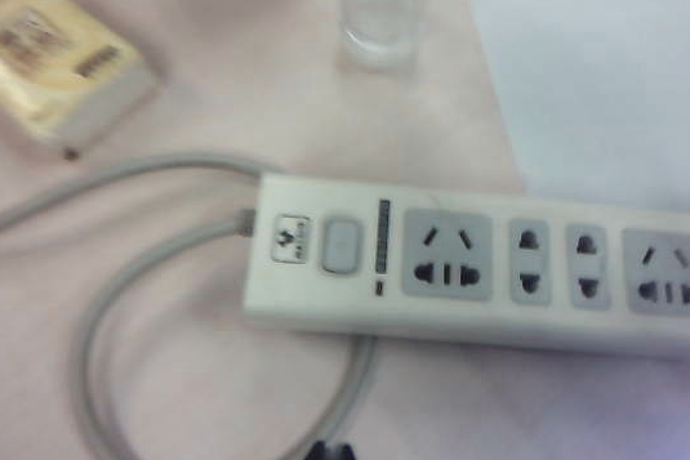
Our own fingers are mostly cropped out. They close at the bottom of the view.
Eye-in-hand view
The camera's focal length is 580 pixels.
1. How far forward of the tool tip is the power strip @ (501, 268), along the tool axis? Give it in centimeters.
12.1 cm
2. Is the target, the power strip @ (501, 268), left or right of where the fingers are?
right
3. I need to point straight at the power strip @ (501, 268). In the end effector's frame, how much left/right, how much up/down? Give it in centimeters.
5.1 cm right; 4.5 cm down
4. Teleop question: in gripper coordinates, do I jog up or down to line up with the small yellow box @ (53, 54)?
up
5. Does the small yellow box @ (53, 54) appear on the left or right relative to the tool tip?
left
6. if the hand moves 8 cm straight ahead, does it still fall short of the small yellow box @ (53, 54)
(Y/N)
Y
